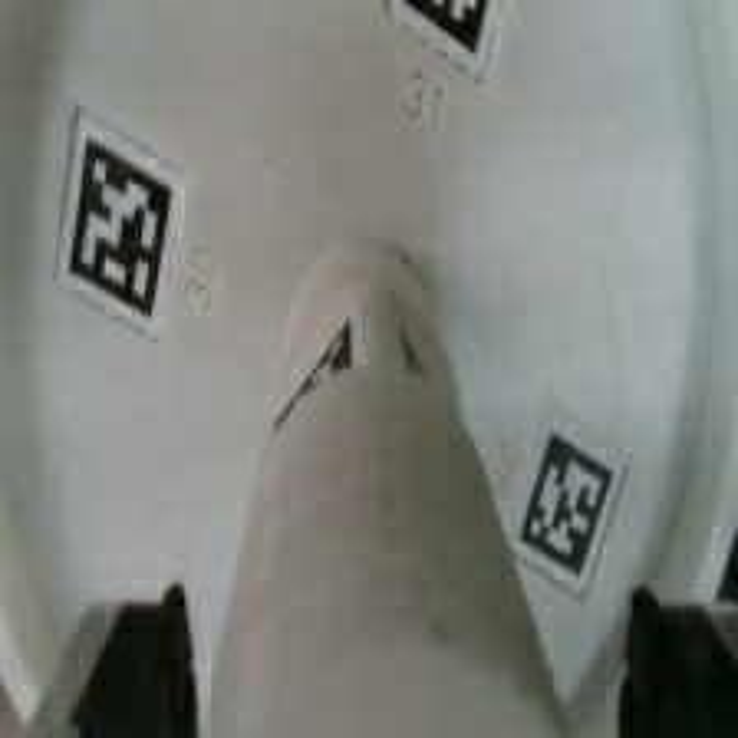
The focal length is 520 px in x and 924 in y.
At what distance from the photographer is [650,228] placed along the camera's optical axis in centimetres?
13.5

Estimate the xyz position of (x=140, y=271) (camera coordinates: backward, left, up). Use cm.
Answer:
(-13.1, 5.9, 1.3)

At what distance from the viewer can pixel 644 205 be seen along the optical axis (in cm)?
13.4

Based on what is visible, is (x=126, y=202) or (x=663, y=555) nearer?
(x=126, y=202)

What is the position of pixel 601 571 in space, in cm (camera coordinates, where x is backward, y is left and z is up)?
(-15.2, -6.6, -3.4)

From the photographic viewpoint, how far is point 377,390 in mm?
76

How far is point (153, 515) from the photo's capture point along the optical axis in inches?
5.63

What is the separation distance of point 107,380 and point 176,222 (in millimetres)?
31

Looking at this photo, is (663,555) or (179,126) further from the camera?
(663,555)

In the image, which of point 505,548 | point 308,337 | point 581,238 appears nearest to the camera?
point 505,548

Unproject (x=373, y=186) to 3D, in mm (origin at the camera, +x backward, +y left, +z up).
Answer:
(-130, 0, 25)

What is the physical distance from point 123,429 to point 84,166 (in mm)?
39

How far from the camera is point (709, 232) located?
0.133 m

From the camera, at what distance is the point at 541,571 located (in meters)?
0.152

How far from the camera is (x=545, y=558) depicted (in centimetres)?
15.1

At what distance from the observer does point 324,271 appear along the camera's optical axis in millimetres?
129

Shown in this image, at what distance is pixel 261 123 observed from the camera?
12.6 cm

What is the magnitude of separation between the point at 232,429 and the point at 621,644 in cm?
11.8

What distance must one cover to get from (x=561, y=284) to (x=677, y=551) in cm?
5.5

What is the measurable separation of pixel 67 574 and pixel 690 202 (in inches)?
6.89

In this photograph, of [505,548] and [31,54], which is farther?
[31,54]

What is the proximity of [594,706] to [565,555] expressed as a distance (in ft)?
0.093

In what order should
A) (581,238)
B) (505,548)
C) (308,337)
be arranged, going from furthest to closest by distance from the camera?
(581,238)
(308,337)
(505,548)
